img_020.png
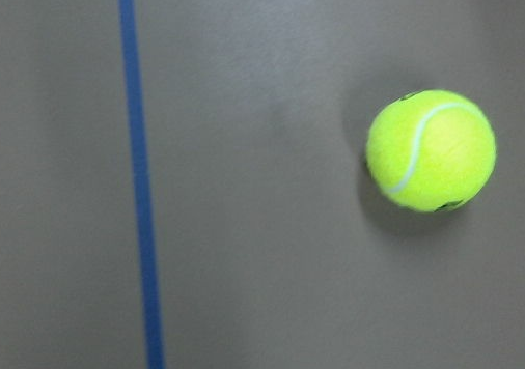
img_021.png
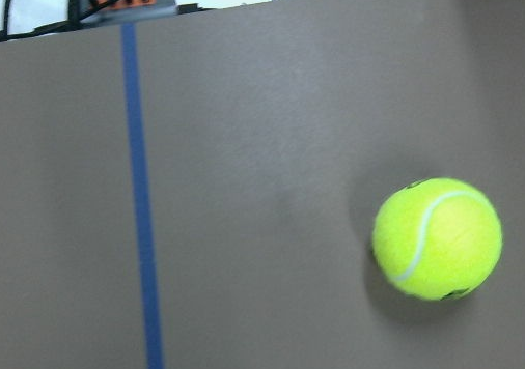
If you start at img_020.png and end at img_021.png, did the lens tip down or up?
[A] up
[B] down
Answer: A
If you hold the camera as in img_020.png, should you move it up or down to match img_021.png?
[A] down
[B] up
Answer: B
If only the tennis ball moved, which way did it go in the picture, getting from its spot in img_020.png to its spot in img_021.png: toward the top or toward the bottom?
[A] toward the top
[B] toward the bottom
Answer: B
